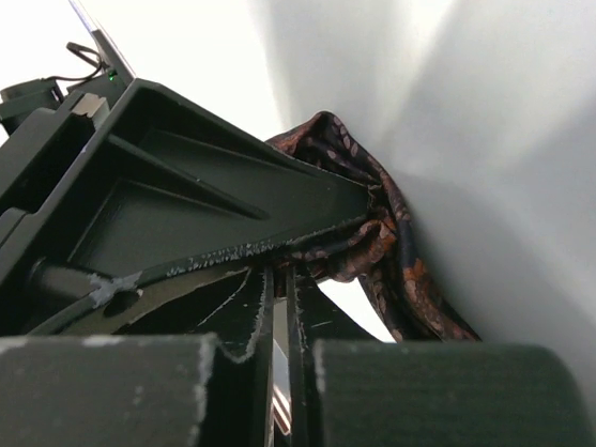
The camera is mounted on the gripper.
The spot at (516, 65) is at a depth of 0.08m.
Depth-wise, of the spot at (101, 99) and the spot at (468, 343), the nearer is the spot at (468, 343).
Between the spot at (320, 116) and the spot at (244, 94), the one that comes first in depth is the spot at (320, 116).
